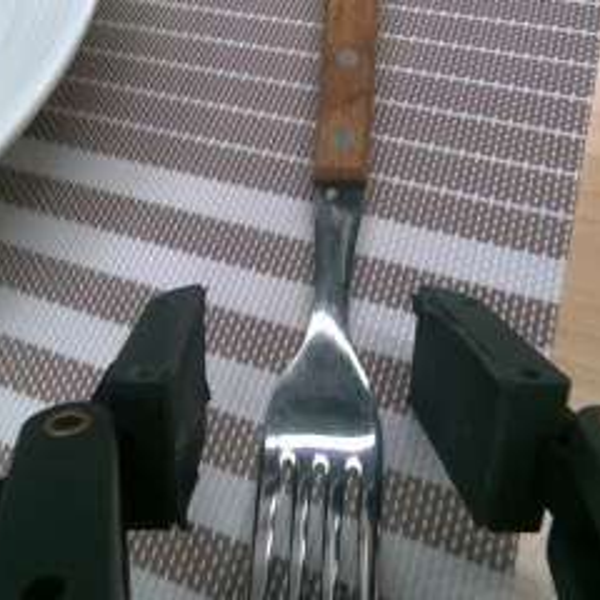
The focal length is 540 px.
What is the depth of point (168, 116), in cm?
15.5
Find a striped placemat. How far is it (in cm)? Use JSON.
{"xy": [141, 198], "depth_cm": 14.3}
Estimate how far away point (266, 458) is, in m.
0.095
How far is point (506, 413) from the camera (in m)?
0.067
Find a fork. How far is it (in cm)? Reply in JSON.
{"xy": [321, 448], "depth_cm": 9.4}
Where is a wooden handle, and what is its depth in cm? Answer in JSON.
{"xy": [341, 148], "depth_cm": 13.3}
